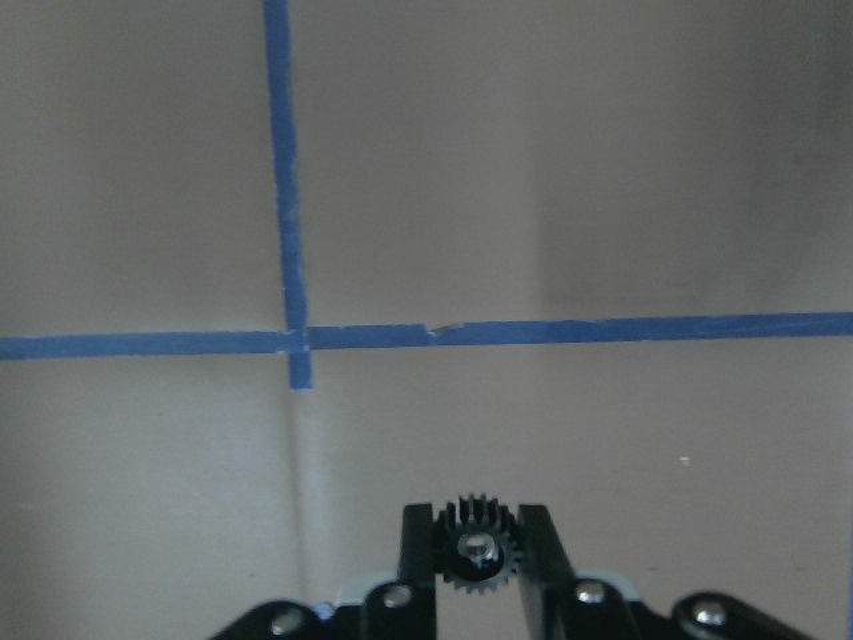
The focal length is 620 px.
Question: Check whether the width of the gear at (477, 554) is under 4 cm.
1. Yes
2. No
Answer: 1

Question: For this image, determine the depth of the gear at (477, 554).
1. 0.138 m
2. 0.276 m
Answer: 1

